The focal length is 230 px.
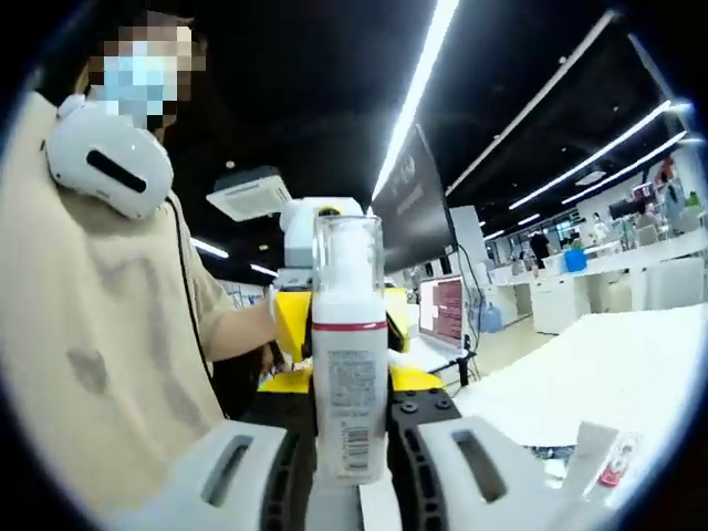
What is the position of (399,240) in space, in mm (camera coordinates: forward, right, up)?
(795, 167, 83)

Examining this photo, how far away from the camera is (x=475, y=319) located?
329.9 cm

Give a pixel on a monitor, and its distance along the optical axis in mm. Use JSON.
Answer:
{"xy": [443, 311], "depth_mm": 730}

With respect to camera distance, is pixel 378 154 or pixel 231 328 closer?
pixel 231 328

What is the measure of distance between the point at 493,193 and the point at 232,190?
188.11 inches

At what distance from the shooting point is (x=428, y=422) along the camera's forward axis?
0.198 ft

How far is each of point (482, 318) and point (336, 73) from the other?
3.678m

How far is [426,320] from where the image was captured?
860 millimetres

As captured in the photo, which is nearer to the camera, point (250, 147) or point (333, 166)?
point (250, 147)

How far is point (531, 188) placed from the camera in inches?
151.82

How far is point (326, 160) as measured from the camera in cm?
255.7

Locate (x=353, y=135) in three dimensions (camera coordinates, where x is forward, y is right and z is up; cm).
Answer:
(219.7, 1.6, 136.8)

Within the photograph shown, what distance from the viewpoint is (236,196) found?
7.981 feet

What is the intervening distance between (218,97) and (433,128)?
2.309 metres

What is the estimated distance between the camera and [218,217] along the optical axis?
10.484ft

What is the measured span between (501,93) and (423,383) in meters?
2.909

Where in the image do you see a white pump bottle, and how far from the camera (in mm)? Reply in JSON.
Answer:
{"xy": [349, 388], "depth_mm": 80}

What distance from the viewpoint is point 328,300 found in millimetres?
91

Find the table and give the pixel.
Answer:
(620,364)

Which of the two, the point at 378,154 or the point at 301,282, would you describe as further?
the point at 378,154
